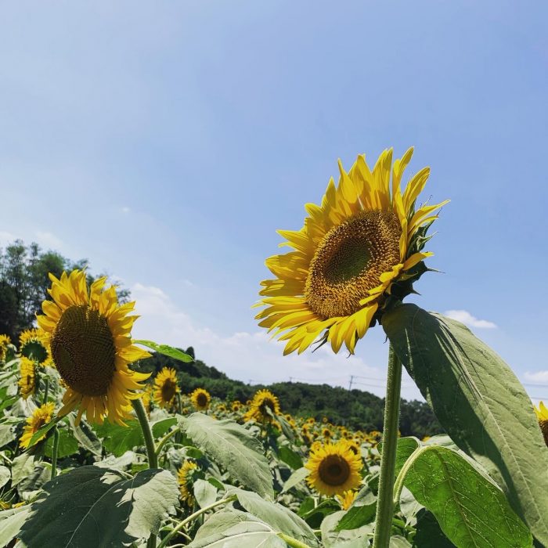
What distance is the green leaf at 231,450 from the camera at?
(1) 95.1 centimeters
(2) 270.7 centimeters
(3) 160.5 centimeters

(1)

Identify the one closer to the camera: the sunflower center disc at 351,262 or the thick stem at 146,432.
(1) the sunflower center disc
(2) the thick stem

(1)

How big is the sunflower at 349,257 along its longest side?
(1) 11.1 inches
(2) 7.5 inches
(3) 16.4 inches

(1)

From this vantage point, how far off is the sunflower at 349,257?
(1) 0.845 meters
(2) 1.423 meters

(1)

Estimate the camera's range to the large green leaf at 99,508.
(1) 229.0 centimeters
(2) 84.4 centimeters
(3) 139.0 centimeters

(2)

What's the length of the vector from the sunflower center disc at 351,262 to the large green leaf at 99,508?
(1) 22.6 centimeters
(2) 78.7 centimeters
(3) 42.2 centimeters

(3)

